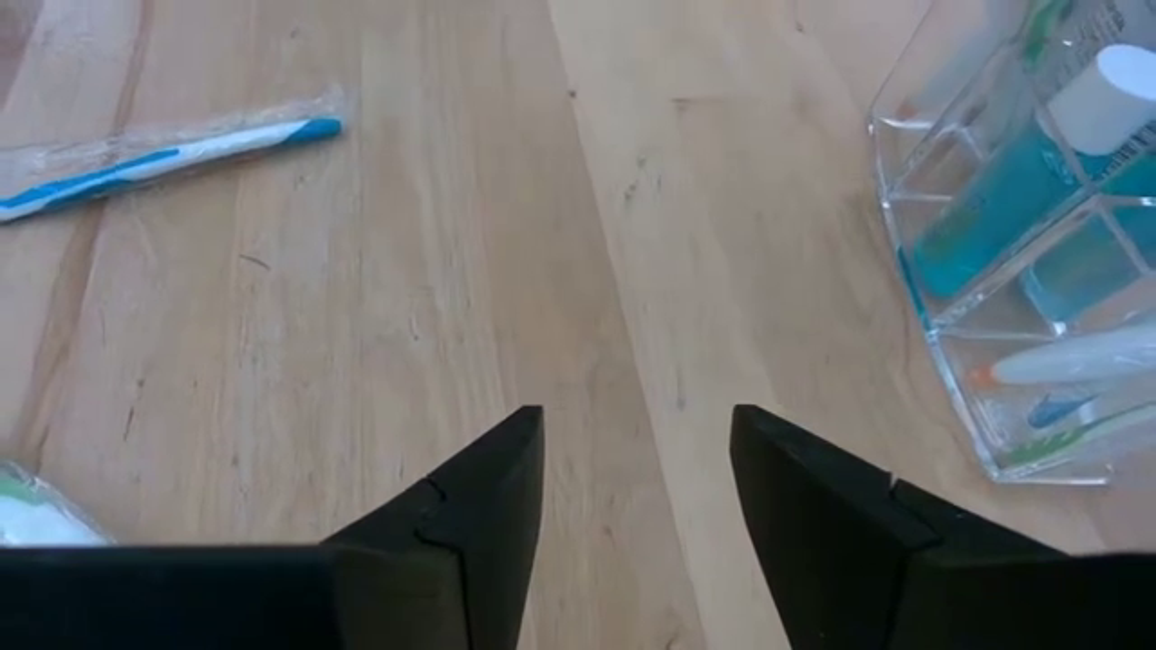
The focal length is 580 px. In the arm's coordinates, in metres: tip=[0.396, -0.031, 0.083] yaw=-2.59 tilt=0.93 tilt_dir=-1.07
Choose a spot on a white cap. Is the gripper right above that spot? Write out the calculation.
White cap: at (1102, 109)
Spot straight below the gripper: (599, 530)
Gap right in the picture ≈ 0.133 m
Gap up in the picture ≈ 0.093 m
Picture right, in the arm's axes = (cos(yaw), sin(yaw)) = (cos(-2.59), sin(-2.59)) = (-0.852, -0.524)
Picture up, in the arm's axes = (-sin(yaw), cos(yaw)) = (0.524, -0.852)
Move = gap right × picture right + gap up × picture up = 0.133 × (-0.852, -0.524) + 0.093 × (0.524, -0.852) = (-0.065, -0.149) m
Target = tip + move = (0.396, -0.031) + (-0.065, -0.149) = (0.331, -0.180) m
Distance to move = √((-0.065)² + (-0.149)²) = 0.163 m
Lined up (within 0.02 m)? 0.163 ≥ 0.02, so no
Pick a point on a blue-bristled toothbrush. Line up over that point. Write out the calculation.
Blue-bristled toothbrush: at (62, 192)
Spot straight below the gripper: (599, 530)
Gap right in the picture ≈ -0.196 m
Gap up in the picture ≈ 0.111 m
Picture right, in the arm's axes = (cos(yaw), sin(yaw)) = (cos(-2.59), sin(-2.59)) = (-0.852, -0.524)
Picture up, in the arm's axes = (-sin(yaw), cos(yaw)) = (0.524, -0.852)
Move = gap right × picture right + gap up × picture up = -0.196 × (-0.852, -0.524) + 0.111 × (0.524, -0.852) = (0.225, 0.008) m
Target = tip + move = (0.396, -0.031) + (0.225, 0.008) = (0.621, -0.023) m
Distance to move = √(0.225² + 0.008²) = 0.225 m
Lined up already (within 0.02 m)? 0.225 ≥ 0.02, so no
